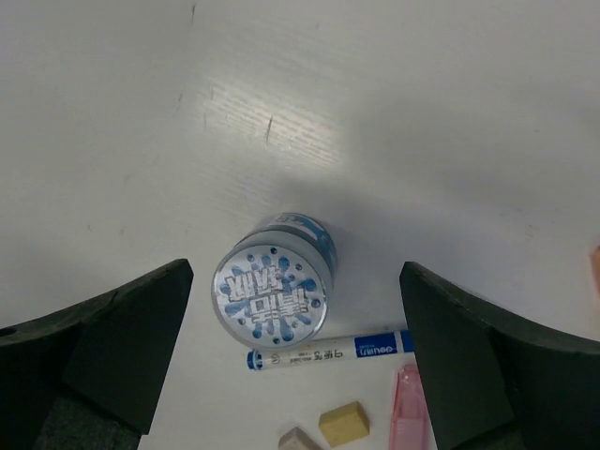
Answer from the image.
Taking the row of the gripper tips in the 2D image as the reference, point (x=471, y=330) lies below it.
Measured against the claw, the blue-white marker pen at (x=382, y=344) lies right.
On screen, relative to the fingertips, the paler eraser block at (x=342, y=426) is lower.
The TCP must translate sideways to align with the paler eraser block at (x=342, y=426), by 31 mm right.
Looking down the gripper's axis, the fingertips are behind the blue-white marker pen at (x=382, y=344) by 17 mm.
